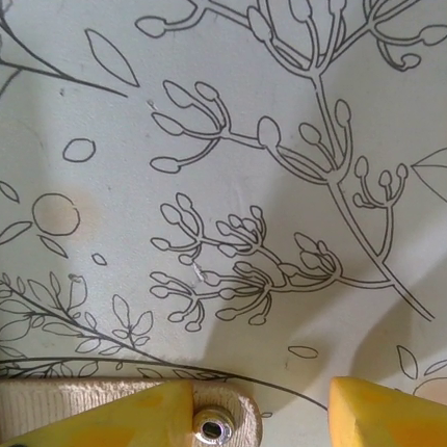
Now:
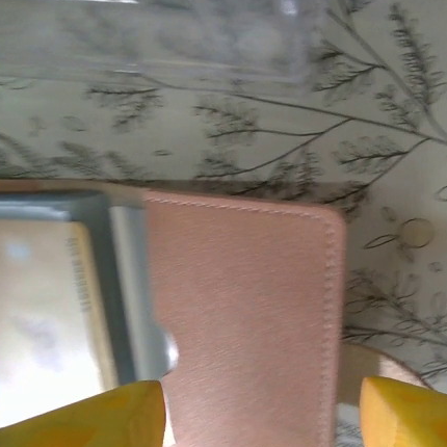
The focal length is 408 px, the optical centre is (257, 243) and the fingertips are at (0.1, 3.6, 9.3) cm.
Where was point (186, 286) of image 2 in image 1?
out of view
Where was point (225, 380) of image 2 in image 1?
out of view
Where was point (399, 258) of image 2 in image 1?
[47, 253]
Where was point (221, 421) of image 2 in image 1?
out of view
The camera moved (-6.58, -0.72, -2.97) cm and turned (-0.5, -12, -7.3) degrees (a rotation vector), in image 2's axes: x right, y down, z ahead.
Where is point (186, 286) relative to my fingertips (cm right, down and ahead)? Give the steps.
Same point in image 1: out of view, so can't triangulate
Depth by eye ≈ 12.2 cm
Right of the camera = (x - centre x) * depth / focal length = (186 - 257) * 12.2 / 408 = -2.1 cm
Down from the camera = (y - centre y) * depth / focal length = (286 - 243) * 12.2 / 408 = 1.3 cm
Offset = (right, down, depth) - fingertips = (-2.1, 1.3, 12.2) - (0.1, 3.6, 9.3) = (-2.2, -2.3, 2.9) cm
Between the fingers? no
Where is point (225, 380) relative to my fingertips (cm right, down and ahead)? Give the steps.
Same point in image 1: out of view, so can't triangulate
Depth by eye ≈ 13.0 cm
Right of the camera = (x - centre x) * depth / focal length = (225 - 257) * 13.0 / 408 = -1.0 cm
Down from the camera = (y - centre y) * depth / focal length = (380 - 243) * 13.0 / 408 = 4.4 cm
Offset = (right, down, depth) - fingertips = (-1.0, 4.4, 13.0) - (0.1, 3.6, 9.3) = (-1.1, 0.8, 3.7) cm
Between the fingers? no
